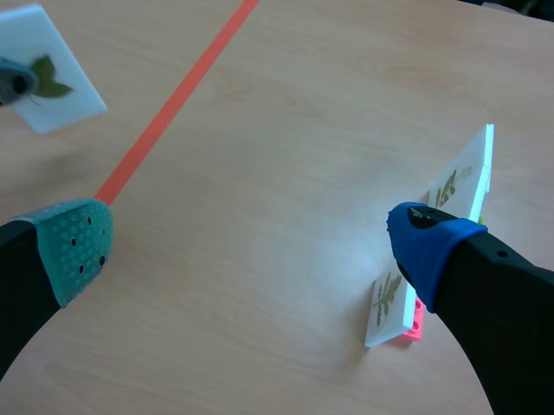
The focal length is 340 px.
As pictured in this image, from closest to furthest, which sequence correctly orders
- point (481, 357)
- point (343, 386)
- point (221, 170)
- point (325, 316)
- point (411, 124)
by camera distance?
point (481, 357) < point (343, 386) < point (325, 316) < point (221, 170) < point (411, 124)

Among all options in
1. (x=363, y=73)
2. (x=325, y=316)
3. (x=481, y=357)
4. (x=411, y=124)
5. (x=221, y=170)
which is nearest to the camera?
(x=481, y=357)

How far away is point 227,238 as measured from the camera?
31.8 cm

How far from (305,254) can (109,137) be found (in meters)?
0.251

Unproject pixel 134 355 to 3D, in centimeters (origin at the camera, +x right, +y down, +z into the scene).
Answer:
(-11.8, 12.1, 26.9)

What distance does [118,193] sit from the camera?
1.109 ft

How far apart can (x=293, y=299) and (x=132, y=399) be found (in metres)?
0.146

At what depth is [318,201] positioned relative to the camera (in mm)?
338

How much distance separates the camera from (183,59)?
43.1 cm

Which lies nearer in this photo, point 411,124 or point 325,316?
point 325,316

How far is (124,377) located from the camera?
26.1 centimetres

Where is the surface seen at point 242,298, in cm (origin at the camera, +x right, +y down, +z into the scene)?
(-3.4, 8.0, 29.2)

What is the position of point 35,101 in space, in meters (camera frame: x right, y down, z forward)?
(-0.198, -0.084, 0.268)

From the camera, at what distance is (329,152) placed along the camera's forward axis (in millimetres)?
366

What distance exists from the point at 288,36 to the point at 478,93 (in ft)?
0.830

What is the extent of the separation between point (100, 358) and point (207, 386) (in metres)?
0.089

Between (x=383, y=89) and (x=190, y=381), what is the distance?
0.373 meters

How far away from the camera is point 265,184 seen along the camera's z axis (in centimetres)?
34.6

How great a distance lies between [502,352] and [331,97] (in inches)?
14.55

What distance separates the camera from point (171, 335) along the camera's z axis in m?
0.277

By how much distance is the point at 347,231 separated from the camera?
32.3cm

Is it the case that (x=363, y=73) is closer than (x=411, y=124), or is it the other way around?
(x=411, y=124)

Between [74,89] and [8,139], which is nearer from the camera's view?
[74,89]
